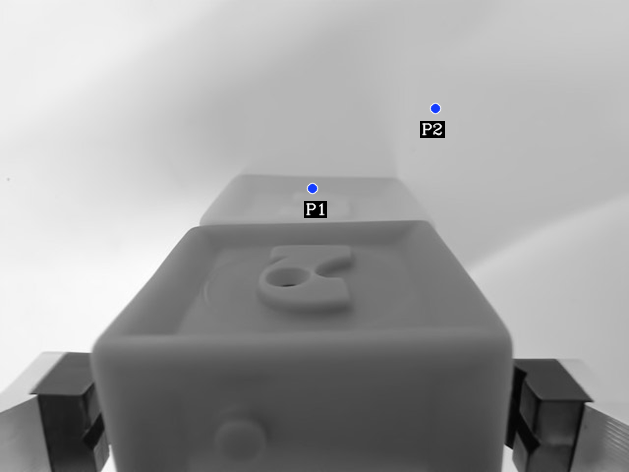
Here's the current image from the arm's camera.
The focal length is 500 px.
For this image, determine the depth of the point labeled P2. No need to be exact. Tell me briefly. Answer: Roughly 0.16 meters.
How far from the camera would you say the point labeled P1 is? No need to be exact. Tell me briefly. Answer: Roughly 0.15 meters.
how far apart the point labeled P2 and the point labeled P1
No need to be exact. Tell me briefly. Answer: approx 0.05 meters
